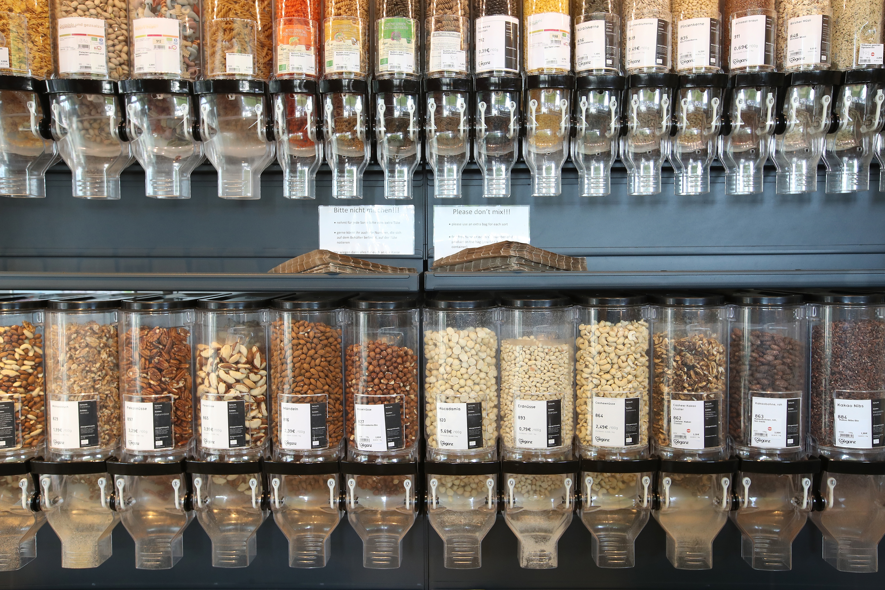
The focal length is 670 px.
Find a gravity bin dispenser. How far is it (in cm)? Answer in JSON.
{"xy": [802, 128], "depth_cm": 141.0}
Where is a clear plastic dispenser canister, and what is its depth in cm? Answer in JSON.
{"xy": [770, 423], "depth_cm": 134.4}
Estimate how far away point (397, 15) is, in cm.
138.6
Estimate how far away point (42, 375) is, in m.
1.387
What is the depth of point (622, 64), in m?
1.433
